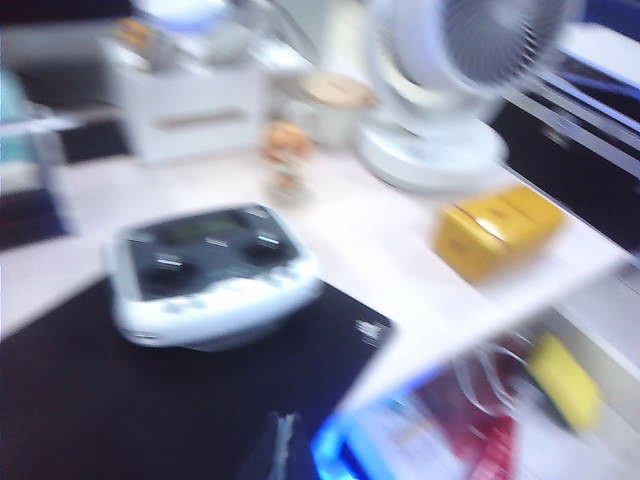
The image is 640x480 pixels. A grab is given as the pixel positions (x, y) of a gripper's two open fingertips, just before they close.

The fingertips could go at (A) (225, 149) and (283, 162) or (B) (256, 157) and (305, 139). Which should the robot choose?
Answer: B

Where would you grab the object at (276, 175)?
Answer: [[252, 154], [321, 147]]

